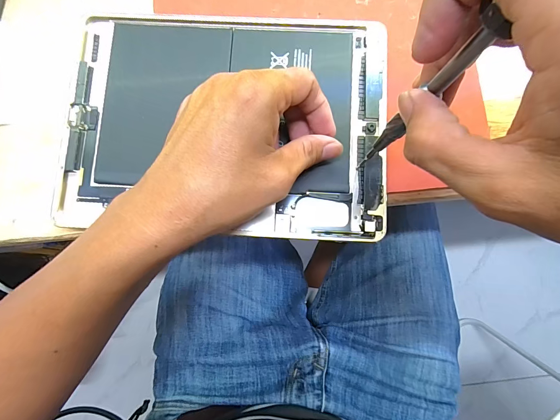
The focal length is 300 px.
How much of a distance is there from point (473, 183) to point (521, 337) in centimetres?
115.5

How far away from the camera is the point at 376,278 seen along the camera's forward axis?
0.402 metres

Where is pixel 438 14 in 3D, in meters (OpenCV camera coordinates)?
(0.054, -0.067, 0.101)

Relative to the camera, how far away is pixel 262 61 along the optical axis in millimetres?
227

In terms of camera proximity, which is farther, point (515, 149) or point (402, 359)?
point (402, 359)

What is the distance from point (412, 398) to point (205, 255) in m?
0.303

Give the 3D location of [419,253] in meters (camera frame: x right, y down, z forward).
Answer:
(0.190, 0.060, 0.404)

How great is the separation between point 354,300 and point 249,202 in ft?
0.980

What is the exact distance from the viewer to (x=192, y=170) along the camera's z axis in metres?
0.146

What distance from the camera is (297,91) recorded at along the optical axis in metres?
0.164

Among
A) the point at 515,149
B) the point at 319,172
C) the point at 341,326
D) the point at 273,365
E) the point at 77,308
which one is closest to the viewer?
the point at 515,149

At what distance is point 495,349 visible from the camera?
887mm

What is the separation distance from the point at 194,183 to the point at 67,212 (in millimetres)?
139

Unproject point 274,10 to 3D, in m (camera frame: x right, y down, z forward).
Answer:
(-0.004, -0.159, 0.236)

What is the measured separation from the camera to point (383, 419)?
32.1cm

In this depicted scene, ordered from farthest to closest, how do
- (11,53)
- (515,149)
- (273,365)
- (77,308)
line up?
(273,365), (11,53), (77,308), (515,149)

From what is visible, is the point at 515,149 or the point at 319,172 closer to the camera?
the point at 515,149

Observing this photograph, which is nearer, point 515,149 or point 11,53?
point 515,149

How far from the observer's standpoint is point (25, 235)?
227 mm

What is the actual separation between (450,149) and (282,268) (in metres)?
0.349

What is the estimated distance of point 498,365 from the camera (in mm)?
884

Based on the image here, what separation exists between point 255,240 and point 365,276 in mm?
162

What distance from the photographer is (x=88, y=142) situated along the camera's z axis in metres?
0.221
